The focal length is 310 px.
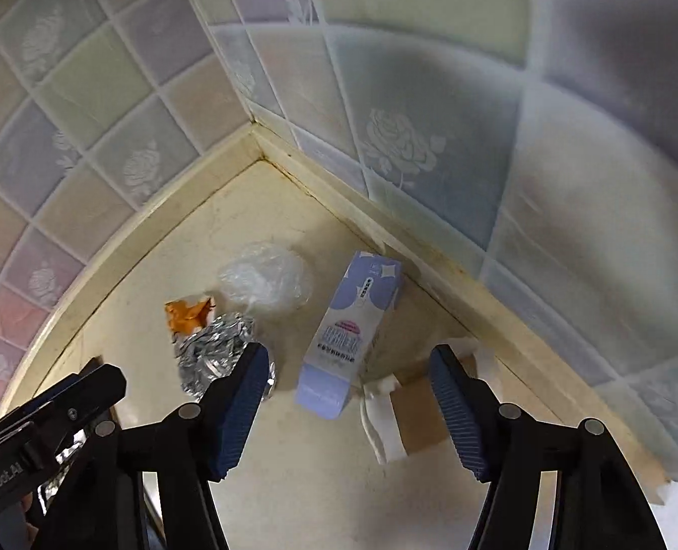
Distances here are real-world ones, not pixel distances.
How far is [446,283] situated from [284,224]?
0.527 feet

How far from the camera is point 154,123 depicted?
0.255 metres

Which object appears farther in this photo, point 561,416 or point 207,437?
point 561,416

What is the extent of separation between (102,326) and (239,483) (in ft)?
0.847

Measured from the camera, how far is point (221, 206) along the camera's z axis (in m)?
0.320

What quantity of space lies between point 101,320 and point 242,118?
304mm

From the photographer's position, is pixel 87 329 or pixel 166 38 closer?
pixel 166 38

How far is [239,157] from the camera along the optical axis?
1.080 ft

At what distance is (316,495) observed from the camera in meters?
0.178

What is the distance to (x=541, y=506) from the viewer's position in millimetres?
135

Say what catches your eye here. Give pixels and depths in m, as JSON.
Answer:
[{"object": "small carton", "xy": [354, 332], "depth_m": 0.186}]

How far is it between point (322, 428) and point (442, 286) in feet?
0.427

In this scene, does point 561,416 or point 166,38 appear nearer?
point 561,416

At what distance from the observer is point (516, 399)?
17.5cm

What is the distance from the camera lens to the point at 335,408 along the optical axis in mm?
185

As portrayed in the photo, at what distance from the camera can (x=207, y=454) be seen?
0.065 m

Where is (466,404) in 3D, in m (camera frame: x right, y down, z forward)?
(0.038, 0.039, 0.080)

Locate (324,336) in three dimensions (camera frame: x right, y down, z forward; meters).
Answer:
(-0.009, 0.038, 0.190)
